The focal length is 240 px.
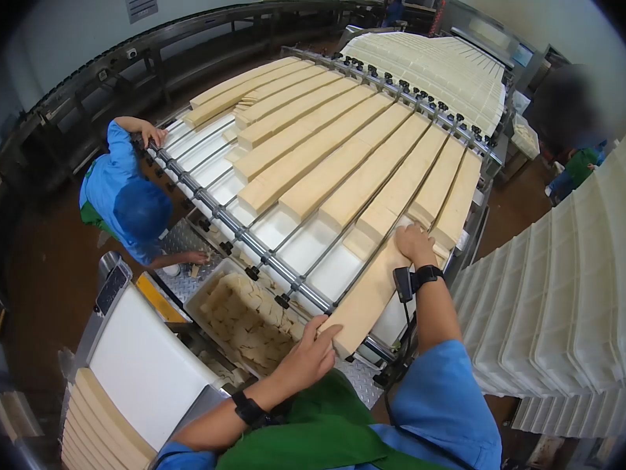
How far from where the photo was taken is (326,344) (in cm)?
36.9

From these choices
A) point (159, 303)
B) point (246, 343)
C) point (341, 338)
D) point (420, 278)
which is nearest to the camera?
point (341, 338)

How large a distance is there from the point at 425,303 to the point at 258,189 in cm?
47.4

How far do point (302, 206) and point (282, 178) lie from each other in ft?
0.356

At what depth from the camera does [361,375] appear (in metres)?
1.239

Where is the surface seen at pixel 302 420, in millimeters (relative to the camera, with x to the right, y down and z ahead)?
(-17, 281, 286)

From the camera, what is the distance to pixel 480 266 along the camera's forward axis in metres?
1.072

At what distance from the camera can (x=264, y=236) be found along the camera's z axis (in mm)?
590

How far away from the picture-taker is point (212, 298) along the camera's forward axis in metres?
1.278

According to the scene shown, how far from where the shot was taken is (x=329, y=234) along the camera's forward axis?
1.998ft

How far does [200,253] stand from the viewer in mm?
1240

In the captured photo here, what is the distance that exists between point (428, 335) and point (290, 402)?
0.305 m

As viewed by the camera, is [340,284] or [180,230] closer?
[340,284]

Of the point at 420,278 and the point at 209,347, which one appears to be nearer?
the point at 420,278

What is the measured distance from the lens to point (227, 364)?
44.54 inches

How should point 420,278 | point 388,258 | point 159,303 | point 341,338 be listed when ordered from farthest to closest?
point 159,303
point 388,258
point 420,278
point 341,338

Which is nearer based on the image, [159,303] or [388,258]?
[388,258]

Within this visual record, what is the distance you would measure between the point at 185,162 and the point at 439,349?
2.768ft

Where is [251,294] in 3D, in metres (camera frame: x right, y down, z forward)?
(-0.338, 0.328, 1.270)

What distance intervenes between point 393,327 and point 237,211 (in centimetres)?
50.2

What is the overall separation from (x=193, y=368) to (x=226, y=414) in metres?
0.253

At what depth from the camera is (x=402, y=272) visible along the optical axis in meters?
0.458

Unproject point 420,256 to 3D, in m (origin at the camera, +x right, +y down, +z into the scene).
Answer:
(0.222, 0.043, 0.462)
